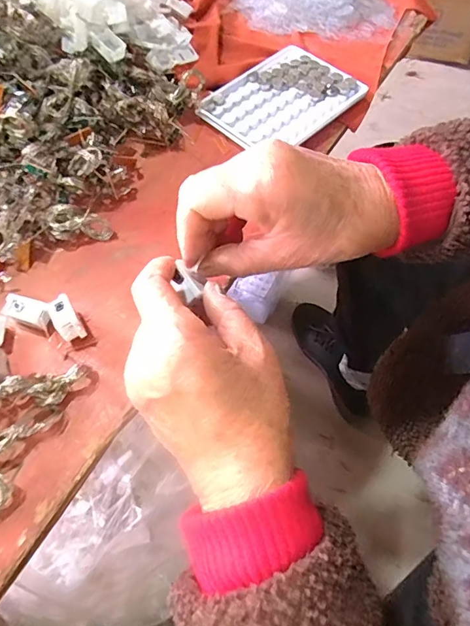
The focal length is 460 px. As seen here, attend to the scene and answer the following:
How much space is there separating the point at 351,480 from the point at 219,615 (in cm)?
61.5

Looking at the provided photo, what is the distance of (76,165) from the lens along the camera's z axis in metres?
0.334

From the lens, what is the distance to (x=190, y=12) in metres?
0.457

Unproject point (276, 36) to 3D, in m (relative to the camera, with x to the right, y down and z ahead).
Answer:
(0.043, -0.291, 0.451)

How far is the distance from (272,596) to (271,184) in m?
0.179

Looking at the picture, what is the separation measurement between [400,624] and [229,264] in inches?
12.57

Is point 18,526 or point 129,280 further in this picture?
point 129,280

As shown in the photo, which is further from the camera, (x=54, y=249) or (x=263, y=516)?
(x=54, y=249)

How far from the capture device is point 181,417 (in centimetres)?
21.6

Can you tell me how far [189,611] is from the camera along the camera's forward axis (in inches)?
8.53

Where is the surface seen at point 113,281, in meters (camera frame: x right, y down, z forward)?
(-0.086, -0.023, 0.325)

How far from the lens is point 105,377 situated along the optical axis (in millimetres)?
294

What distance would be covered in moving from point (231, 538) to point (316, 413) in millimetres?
633

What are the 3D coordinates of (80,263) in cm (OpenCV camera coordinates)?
(-11.2, -3.7, 33.1)

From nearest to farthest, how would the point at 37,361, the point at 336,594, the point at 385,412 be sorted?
the point at 336,594, the point at 37,361, the point at 385,412

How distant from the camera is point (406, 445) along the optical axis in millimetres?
382

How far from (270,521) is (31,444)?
0.498ft

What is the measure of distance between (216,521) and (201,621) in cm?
4.0

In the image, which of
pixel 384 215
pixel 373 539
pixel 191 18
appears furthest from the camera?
pixel 373 539

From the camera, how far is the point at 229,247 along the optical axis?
0.853 feet

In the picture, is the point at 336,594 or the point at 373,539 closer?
the point at 336,594

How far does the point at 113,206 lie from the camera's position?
1.157ft

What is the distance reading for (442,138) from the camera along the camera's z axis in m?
0.250
